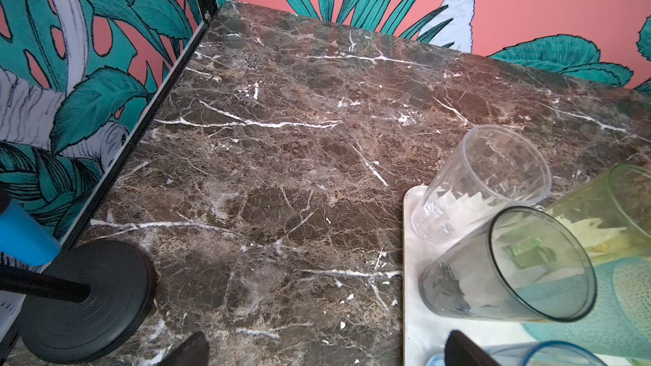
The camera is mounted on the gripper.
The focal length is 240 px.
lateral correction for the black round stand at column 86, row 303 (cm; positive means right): -23.8
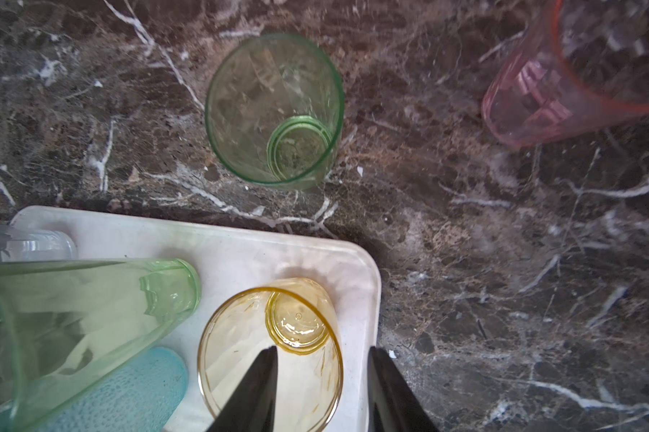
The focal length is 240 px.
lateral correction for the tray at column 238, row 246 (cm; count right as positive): -7.8
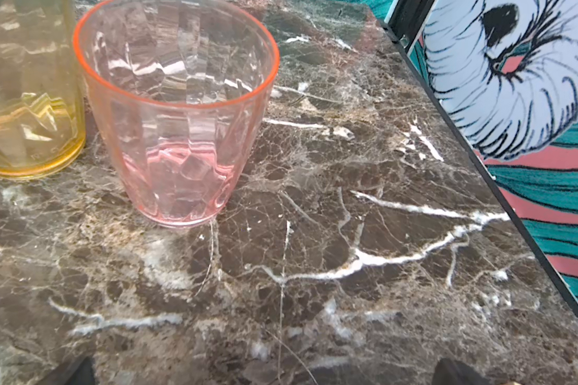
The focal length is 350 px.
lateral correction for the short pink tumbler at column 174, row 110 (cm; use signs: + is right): -3.1
